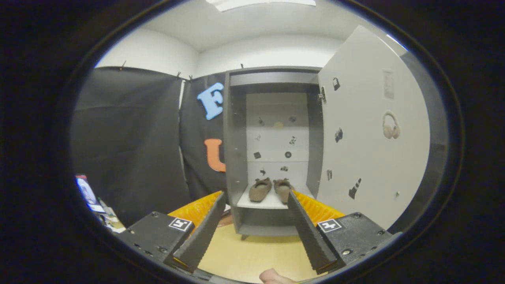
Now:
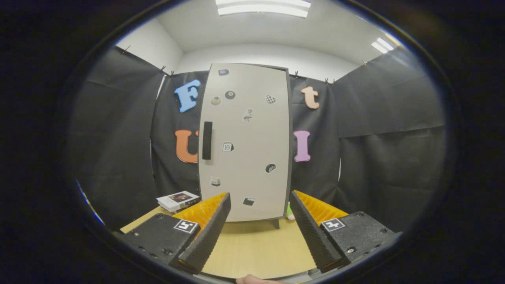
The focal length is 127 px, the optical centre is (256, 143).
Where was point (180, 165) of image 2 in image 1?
[213, 174]
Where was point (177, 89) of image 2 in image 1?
[199, 95]
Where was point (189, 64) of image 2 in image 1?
[207, 65]
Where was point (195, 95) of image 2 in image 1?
[220, 100]
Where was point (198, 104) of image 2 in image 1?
[223, 110]
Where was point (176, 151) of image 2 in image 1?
[208, 160]
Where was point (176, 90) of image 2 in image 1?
[198, 96]
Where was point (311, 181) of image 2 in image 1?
hidden
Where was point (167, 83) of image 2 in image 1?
[188, 88]
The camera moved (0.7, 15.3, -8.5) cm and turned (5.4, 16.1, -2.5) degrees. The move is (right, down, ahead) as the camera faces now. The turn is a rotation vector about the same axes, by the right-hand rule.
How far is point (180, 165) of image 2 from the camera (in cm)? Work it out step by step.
In image 1: (213, 174)
Lens distortion: too large to triangulate
Estimated depth ≈ 89.5 cm
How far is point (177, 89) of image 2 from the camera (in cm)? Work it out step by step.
In image 1: (199, 95)
Lens distortion: too large to triangulate
Estimated depth ≈ 95.0 cm
